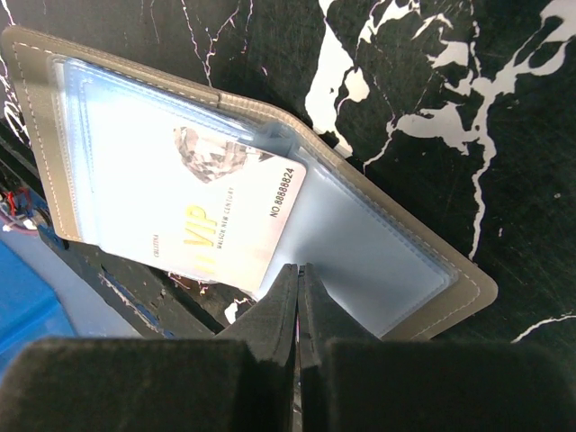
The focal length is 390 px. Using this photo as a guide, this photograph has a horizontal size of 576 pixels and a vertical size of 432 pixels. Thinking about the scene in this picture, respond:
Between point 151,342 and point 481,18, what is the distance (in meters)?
0.084

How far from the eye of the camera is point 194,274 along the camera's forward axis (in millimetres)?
180

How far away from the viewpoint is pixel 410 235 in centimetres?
11.6

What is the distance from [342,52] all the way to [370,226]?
5.2 cm

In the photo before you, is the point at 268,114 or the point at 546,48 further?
the point at 268,114

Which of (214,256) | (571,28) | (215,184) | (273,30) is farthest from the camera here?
(214,256)

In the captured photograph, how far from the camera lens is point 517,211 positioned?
94mm

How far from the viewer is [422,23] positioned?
85 mm

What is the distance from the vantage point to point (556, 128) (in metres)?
0.080

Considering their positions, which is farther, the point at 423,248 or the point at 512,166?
the point at 423,248

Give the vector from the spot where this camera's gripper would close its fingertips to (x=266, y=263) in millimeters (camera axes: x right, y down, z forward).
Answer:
(-12, -1, 9)

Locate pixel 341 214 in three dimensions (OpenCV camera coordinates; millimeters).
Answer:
(17, 0, 125)

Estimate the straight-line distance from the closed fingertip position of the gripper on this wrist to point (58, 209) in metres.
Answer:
0.102

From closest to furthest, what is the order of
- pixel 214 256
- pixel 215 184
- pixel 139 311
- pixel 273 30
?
pixel 273 30, pixel 215 184, pixel 214 256, pixel 139 311

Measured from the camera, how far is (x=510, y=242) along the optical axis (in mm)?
99

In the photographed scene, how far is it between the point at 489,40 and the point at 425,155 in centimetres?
3.1

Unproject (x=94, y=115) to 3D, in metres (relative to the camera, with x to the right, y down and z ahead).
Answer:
(-0.060, -0.031, 0.123)

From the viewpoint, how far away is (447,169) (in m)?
0.099

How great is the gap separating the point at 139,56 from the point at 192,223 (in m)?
0.067

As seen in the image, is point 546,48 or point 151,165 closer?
point 546,48

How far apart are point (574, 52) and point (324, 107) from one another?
6.0cm

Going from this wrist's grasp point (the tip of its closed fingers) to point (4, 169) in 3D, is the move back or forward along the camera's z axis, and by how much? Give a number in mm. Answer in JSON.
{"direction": "forward", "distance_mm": 186}

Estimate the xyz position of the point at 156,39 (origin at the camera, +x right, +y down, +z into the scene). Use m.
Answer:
(-0.047, -0.063, 0.140)

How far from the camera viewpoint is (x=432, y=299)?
124 mm

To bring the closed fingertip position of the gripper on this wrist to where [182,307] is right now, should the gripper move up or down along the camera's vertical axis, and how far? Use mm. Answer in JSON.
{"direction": "down", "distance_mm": 45}

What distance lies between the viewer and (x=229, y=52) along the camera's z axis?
0.123m

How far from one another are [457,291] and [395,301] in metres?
0.023
